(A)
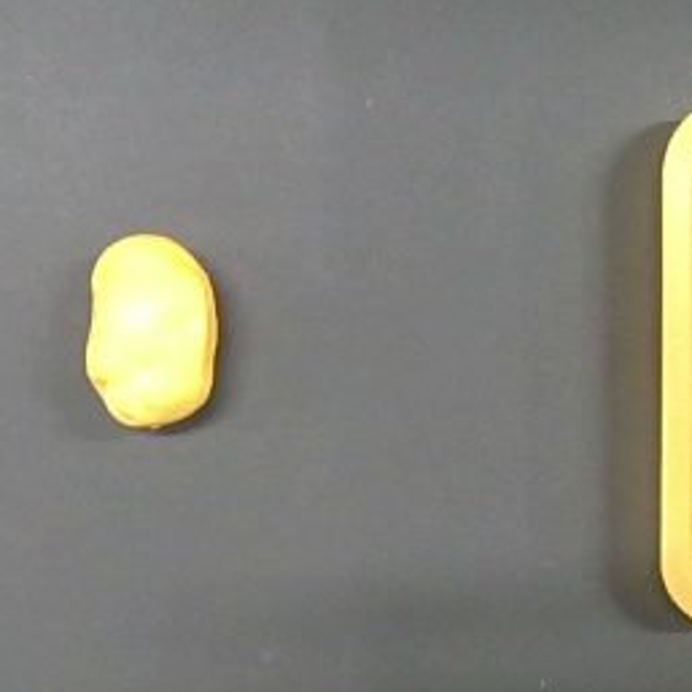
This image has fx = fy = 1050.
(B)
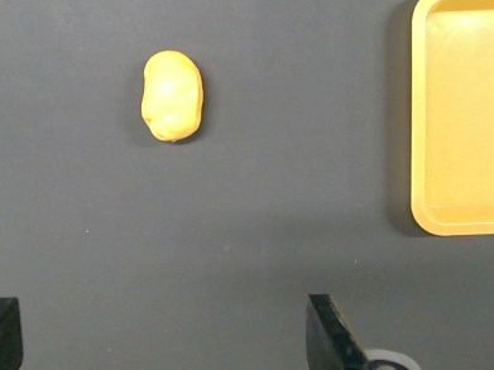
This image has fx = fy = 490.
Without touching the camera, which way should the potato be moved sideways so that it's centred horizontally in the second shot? right
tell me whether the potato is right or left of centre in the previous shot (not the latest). left
